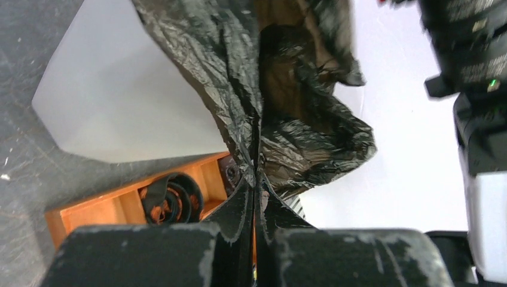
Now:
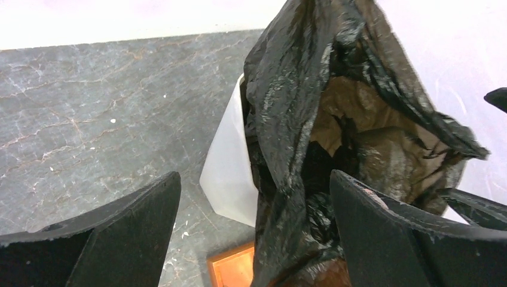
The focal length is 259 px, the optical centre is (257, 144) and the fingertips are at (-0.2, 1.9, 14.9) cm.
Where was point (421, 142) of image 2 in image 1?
[315, 55]
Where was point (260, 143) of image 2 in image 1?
out of view
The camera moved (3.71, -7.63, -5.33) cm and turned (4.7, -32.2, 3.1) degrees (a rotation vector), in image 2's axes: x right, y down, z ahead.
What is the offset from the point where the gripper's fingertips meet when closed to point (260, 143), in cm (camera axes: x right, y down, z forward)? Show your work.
Same point in image 1: out of view, so can't triangulate
Depth by eye ≈ 18.2 cm
Right of the camera = (x - centre x) * depth / focal length = (260 - 257) * 18.2 / 259 = 0.2 cm
Down from the camera = (y - centre y) * depth / focal length = (143 - 144) * 18.2 / 259 = -0.1 cm
Offset = (right, down, depth) - fingertips = (0.2, -0.1, 18.2) - (-0.2, 1.9, 14.9) = (0.4, -2.0, 3.3) cm
If I closed now, would that point be between the fingertips? no
